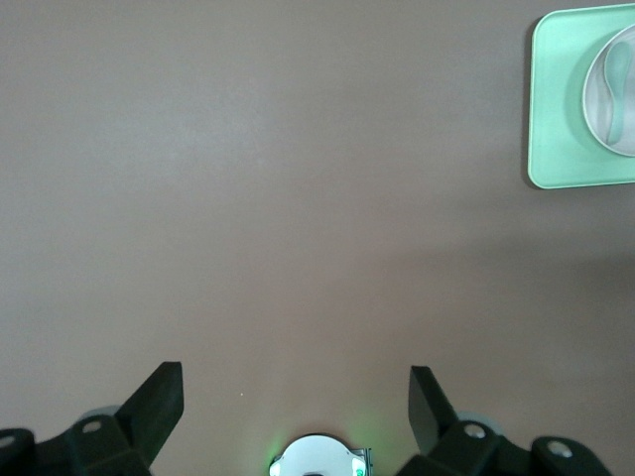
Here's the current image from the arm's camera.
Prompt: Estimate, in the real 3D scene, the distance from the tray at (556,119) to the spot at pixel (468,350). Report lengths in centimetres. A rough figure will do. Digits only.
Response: 42

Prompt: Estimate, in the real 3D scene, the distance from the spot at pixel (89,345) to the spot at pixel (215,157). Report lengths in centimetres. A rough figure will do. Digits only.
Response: 43

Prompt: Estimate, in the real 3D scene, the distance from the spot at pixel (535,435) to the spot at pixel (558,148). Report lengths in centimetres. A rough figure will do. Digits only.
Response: 54

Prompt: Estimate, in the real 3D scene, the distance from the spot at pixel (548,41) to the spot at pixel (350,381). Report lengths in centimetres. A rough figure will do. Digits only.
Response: 65

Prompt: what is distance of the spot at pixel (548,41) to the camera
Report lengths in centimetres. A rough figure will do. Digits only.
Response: 58

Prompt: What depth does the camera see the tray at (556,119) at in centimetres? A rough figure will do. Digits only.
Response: 61

